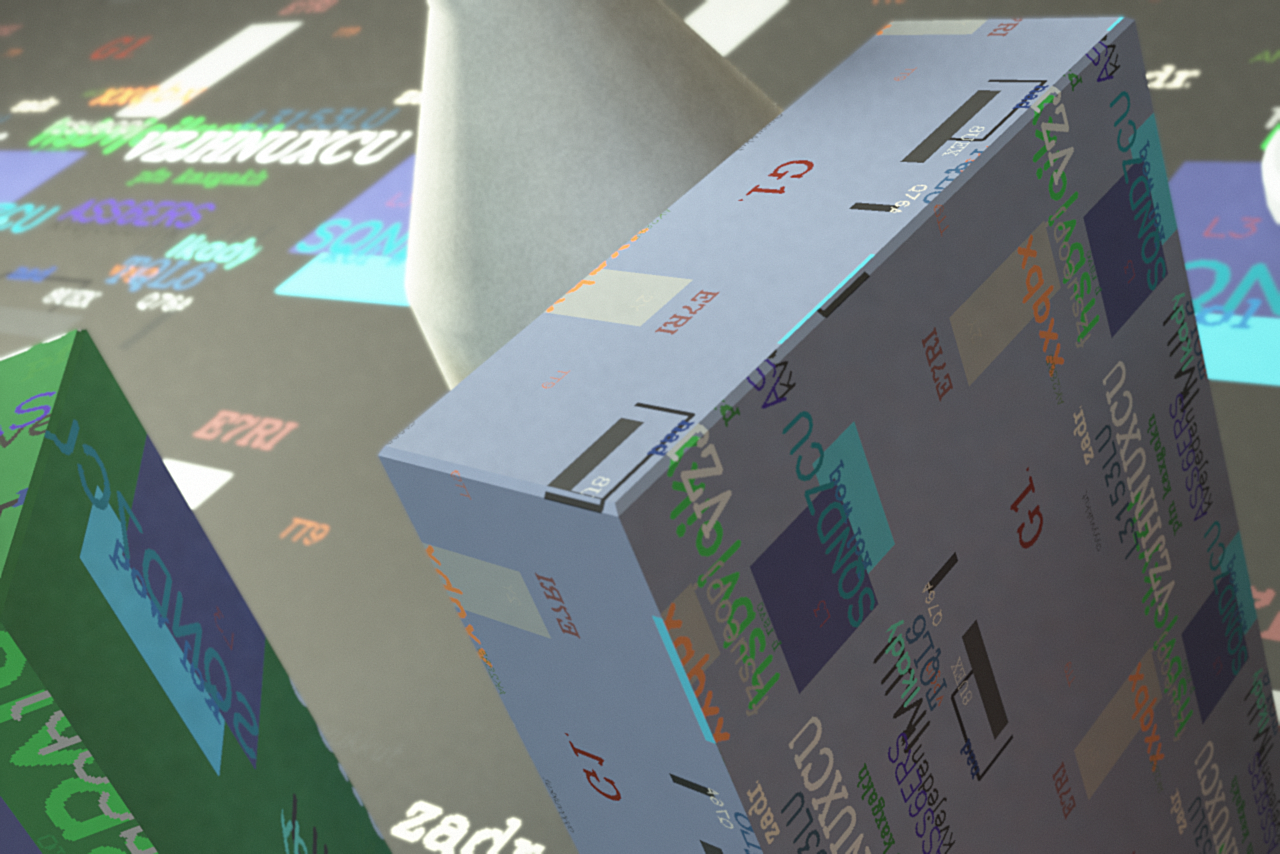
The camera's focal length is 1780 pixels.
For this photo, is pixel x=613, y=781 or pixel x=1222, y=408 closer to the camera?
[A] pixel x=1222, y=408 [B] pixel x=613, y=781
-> B
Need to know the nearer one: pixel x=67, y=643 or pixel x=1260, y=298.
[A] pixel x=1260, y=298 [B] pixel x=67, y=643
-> B
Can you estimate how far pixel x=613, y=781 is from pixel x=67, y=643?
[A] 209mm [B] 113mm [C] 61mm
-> C
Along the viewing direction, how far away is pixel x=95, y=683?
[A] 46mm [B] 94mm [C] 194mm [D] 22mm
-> C
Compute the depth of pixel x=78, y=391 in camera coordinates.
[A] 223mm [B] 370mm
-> A
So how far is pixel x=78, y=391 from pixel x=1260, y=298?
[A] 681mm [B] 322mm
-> B
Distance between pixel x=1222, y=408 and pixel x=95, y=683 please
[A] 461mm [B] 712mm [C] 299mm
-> C
